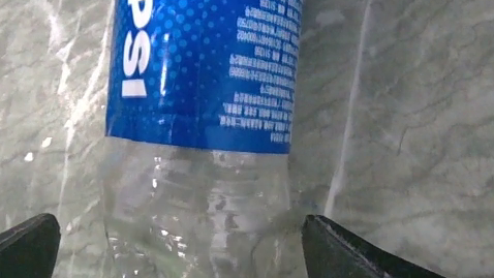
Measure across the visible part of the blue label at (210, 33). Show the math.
Actual span ≈ 5.0 cm
Edges: (115, 26), (298, 40)
Span in the image = √((298 − 115)² + (40 − 26)²) = 184 px
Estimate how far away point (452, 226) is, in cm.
14.0
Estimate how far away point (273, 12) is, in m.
0.111
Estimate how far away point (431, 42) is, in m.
0.142
